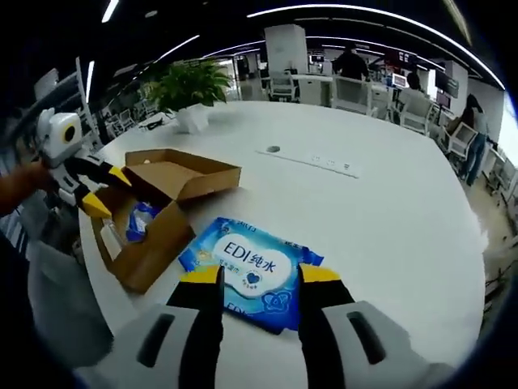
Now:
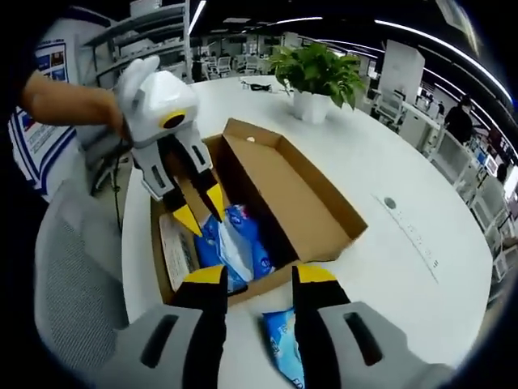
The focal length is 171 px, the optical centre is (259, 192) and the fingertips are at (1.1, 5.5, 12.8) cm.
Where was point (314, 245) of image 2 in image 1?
[182, 189]
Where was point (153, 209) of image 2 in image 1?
[94, 227]
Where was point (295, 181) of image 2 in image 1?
[181, 172]
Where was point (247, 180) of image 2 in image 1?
[145, 183]
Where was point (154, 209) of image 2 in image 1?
[95, 227]
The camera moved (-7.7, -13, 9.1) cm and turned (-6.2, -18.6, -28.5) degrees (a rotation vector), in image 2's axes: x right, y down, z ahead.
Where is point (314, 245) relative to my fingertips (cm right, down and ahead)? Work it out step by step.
Same point in image 1: (182, 189)
Lens distortion: small
Corrected for the turn = (182, 189) rotated by (6.2, 18.6, 28.5) degrees = (254, 151)
Disparity in y = 151 − 245 = -94 px
Pixels from centre = 151 − 192 = -41 px
Depth = (focal length × move down − pixels from centre × move ahead) / disparity = (171 × (-13) − (-41) × 9.1) / (-94) = (-2223 − (-373.1)) / (-94) = -1849.9 / (-94) = 19.7 cm
Right of the camera ≈ 6.8 cm
Down from the camera ≈ 6.6 cm
From the fingertips = (right, down, depth) − fingertips = (6.8, 6.6, 19.7) − (1.1, 5.5, 12.8) = (5.7, 1.1, 6.9) cm
Would closing now pinch that exact spot? no
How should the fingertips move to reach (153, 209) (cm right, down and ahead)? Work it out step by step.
Same point in image 1: (94, 227)
Lens distortion: too large to triangulate
Depth by eye ≈ 21.1 cm
Right of the camera ≈ -15.3 cm
Down from the camera ≈ 2.4 cm
From the fingertips = (right, down, depth) − fingertips = (-15.3, 2.4, 21.1) − (1.1, 5.5, 12.8) = (-16.4, -3.1, 8.3) cm
Would closing now pinch that exact spot? no
